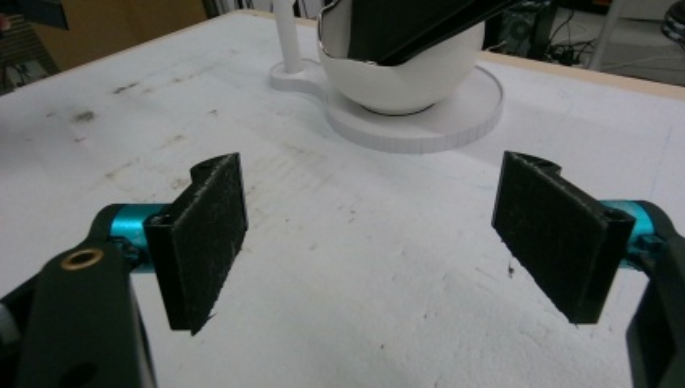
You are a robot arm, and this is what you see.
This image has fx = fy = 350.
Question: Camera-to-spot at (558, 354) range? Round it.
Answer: Its depth is about 16 centimetres.

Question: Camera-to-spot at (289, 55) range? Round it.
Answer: Its depth is about 38 centimetres.

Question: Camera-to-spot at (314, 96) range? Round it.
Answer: Its depth is about 37 centimetres.

